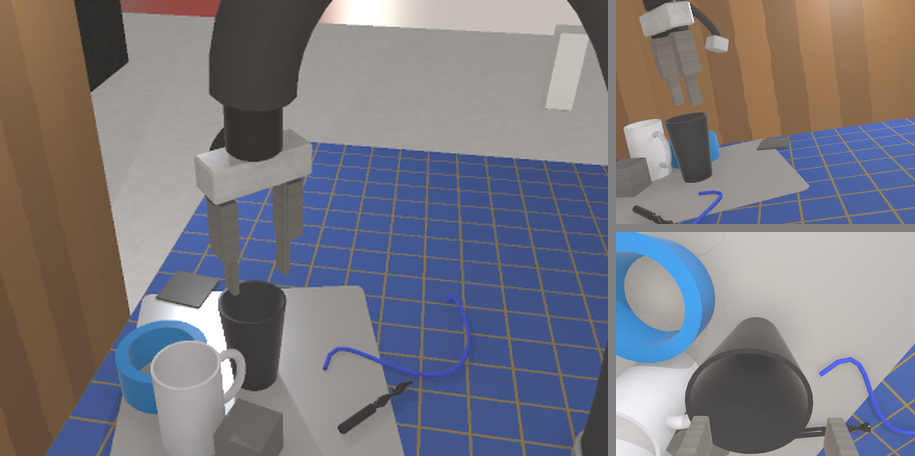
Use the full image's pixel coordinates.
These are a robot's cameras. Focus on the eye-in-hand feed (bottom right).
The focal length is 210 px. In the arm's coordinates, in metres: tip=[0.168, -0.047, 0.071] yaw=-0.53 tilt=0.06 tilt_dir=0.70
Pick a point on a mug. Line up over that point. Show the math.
Mug: at (652, 405)
Where the gripper would land: (766, 339)
Offset right in the picture ≈ -0.084 m
Offset up in the picture ≈ -0.021 m
Picture right, in the arm's axes = (cos(yaw), sin(yaw)) = (cos(-0.53), sin(-0.53)) = (0.863, -0.506)
Picture up, in the arm's axes = (-sin(yaw), cos(yaw)) = (0.506, 0.863)
Move = offset right × picture right + offset up × picture up = -0.084 × (0.863, -0.506) + (-0.021) × (0.506, 0.863) = (-0.083, 0.024) m
Target = tip + move = (0.168, -0.047) + (-0.083, 0.024) = (0.085, -0.023) m
Distance to move = √((-0.083)² + 0.024²) = 0.086 m
Lined up before the move (within 0.02 m)? 0.086 ≥ 0.02, so no
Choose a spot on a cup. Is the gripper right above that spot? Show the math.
Cup: at (751, 390)
Where the gripper would land: (766, 339)
Offset right in the picture ≈ -0.014 m
Offset up in the picture ≈ -0.031 m
Picture right, in the arm's axes = (cos(yaw), sin(yaw)) = (cos(-0.53), sin(-0.53)) = (0.863, -0.506)
Picture up, in the arm's axes = (-sin(yaw), cos(yaw)) = (0.506, 0.863)
Move = offset right × picture right + offset up × picture up = -0.014 × (0.863, -0.506) + (-0.031) × (0.506, 0.863) = (-0.028, -0.020) m
Target = tip + move = (0.168, -0.047) + (-0.028, -0.020) = (0.140, -0.067) m
Distance to move = √((-0.028)² + (-0.020)²) = 0.034 m
Lined up (within 0.02 m)? 0.034 ≥ 0.02, so no
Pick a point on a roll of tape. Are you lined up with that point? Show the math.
Roll of tape: at (690, 284)
Where the gripper would land: (766, 339)
Offset right in the picture ≈ -0.057 m
Offset up in the picture ≈ 0.060 m
Picture right, in the arm's axes = (cos(yaw), sin(yaw)) = (cos(-0.53), sin(-0.53)) = (0.863, -0.506)
Picture up, in the arm's axes = (-sin(yaw), cos(yaw)) = (0.506, 0.863)
Move = offset right × picture right + offset up × picture up = -0.057 × (0.863, -0.506) + 0.060 × (0.506, 0.863) = (-0.019, 0.081) m
Target = tip + move = (0.168, -0.047) + (-0.019, 0.081) = (0.149, 0.034) m
Distance to move = √((-0.019)² + 0.081²) = 0.083 m
Lined up (within 0.02 m)? 0.083 ≥ 0.02, so no
